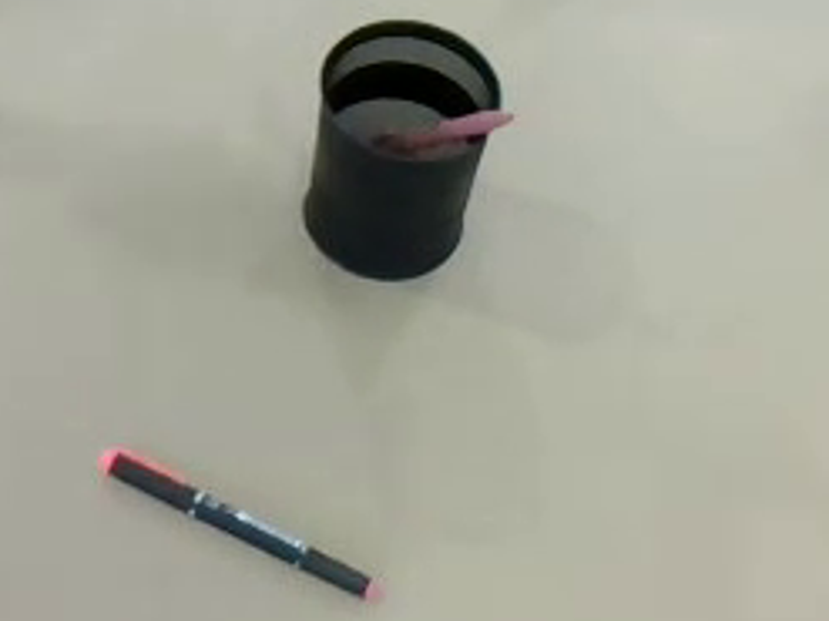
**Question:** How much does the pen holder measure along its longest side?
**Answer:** Estimated 127 mm.

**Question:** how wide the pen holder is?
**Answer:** Roughly 73 mm.

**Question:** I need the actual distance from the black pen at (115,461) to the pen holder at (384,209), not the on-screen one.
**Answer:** Around 168 mm, point to point.

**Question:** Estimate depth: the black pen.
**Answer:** 548 mm from the camera.

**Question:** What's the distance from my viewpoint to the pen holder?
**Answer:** About 552 mm.

